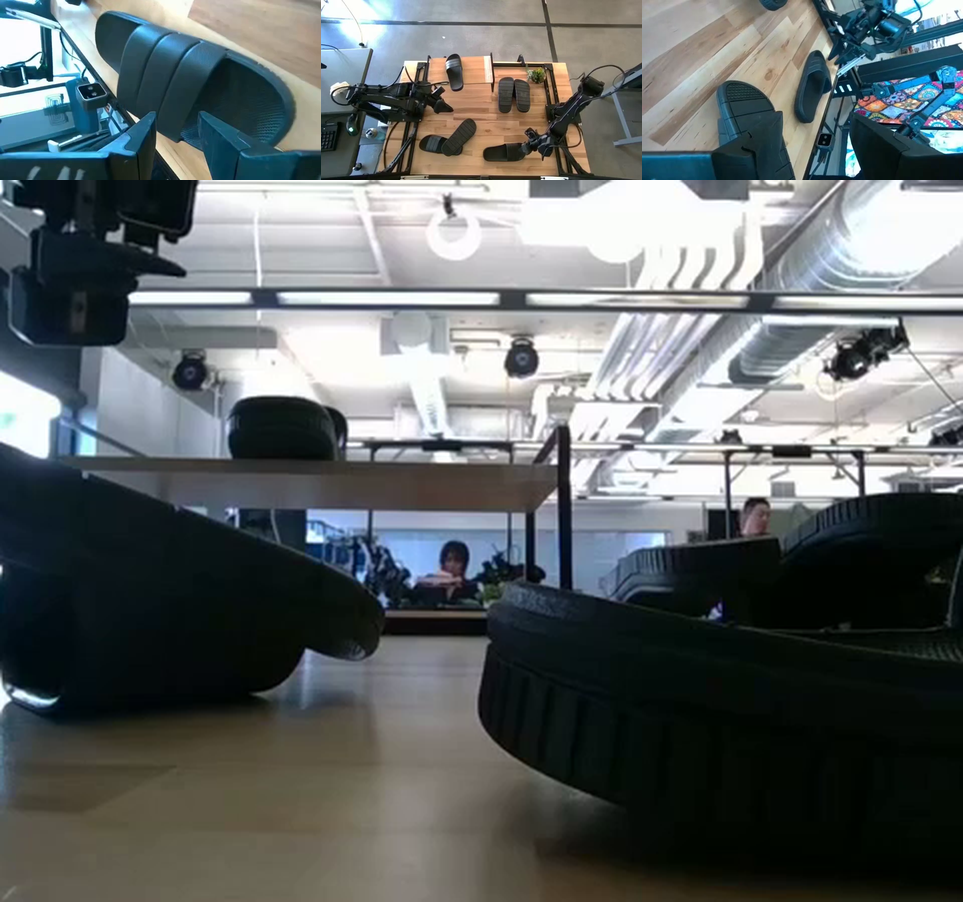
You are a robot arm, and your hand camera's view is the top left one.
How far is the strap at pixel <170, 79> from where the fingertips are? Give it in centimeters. ~3.9 cm
